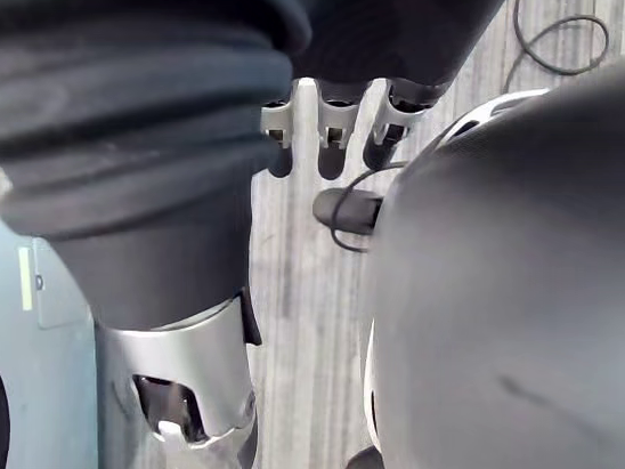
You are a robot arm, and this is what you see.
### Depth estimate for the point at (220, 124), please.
2.0 in, roughly.

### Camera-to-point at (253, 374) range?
Roughly 22.5 in from the viewpoint.

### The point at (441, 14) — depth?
2.8 in from the camera.

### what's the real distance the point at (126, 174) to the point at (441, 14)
About 2.6 in apart.

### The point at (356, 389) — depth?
Looks like 21.4 in.

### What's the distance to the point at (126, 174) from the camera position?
Roughly 1.8 in.

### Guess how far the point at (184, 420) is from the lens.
It's 2.6 in away.

